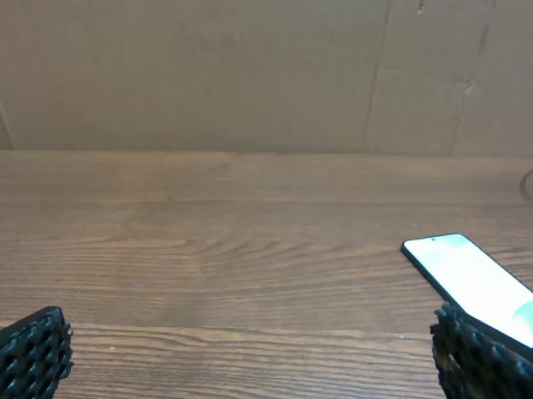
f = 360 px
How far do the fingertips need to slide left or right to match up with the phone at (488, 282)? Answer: Right: 22.6 cm
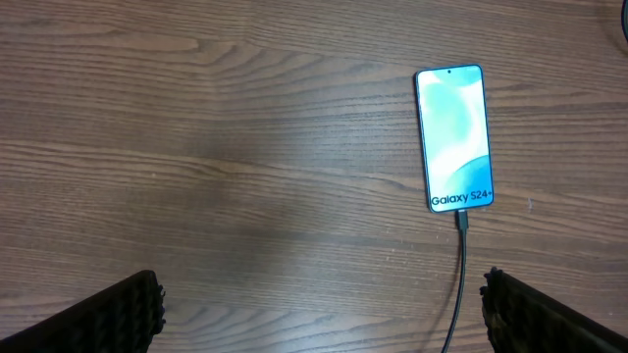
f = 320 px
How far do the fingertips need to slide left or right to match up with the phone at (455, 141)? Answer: Right: 15.5 cm
